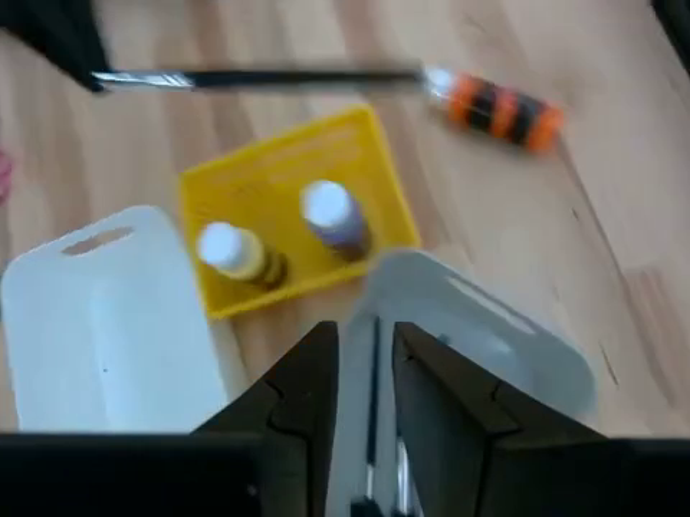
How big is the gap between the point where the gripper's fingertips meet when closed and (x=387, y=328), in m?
0.242

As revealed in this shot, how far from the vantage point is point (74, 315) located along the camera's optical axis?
0.377 metres

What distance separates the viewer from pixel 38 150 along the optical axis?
44.1cm

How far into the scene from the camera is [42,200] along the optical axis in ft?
1.406

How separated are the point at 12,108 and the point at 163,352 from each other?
31.1 centimetres

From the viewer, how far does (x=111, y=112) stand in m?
0.434

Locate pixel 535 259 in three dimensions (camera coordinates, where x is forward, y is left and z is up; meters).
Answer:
(0.344, -0.137, -0.001)

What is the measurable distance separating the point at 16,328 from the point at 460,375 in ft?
1.153

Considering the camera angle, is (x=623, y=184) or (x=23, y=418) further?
(x=623, y=184)

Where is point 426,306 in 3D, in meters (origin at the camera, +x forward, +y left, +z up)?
(0.344, -0.059, -0.035)

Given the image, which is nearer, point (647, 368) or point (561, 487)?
point (561, 487)

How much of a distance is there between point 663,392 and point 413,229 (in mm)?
197

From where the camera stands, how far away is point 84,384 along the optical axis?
361mm

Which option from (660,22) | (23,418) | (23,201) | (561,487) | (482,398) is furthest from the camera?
(23,201)

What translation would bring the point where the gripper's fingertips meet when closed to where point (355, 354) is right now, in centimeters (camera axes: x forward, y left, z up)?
(23.8, -0.3, -5.2)

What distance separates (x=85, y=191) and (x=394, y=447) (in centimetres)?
35.1

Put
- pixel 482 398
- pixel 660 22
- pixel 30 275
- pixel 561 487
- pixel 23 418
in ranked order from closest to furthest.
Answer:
pixel 561 487 < pixel 482 398 < pixel 23 418 < pixel 30 275 < pixel 660 22

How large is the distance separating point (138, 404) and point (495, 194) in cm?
32.7

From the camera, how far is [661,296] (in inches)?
12.81

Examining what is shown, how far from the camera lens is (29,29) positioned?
16.9 centimetres

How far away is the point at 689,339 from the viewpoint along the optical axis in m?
0.317

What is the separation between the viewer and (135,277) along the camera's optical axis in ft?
1.288

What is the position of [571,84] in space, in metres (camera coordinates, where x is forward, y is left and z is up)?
(0.364, -0.173, 0.134)

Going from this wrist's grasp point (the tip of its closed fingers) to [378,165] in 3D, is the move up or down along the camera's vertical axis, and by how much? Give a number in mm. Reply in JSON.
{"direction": "up", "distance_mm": 86}

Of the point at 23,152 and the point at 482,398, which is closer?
the point at 482,398

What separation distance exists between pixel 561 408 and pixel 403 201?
0.157 meters

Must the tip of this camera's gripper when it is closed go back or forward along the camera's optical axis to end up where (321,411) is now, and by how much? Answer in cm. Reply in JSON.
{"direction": "back", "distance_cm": 3.9}
